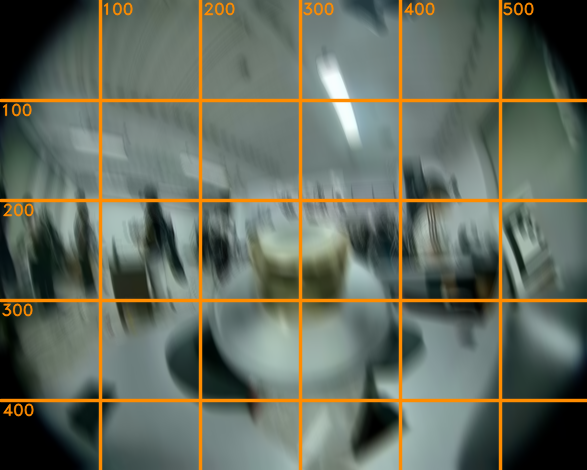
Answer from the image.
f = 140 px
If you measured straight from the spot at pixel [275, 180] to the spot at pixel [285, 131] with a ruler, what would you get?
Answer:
about 6.0 ft
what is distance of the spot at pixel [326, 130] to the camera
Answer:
about 6.3 ft
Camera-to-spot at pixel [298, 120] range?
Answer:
about 5.7 ft
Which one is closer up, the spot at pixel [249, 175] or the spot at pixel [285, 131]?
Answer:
the spot at pixel [285, 131]
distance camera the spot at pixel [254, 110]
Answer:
about 5.0 ft
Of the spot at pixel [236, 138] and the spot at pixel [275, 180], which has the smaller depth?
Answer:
the spot at pixel [236, 138]
